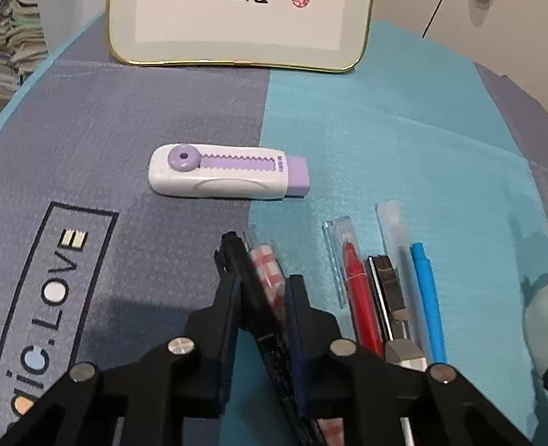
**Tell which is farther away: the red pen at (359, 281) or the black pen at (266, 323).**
the red pen

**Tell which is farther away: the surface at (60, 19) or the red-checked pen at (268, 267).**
the surface at (60, 19)

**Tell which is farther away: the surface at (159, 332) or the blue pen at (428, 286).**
the blue pen at (428, 286)

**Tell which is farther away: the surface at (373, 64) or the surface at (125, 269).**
the surface at (373, 64)

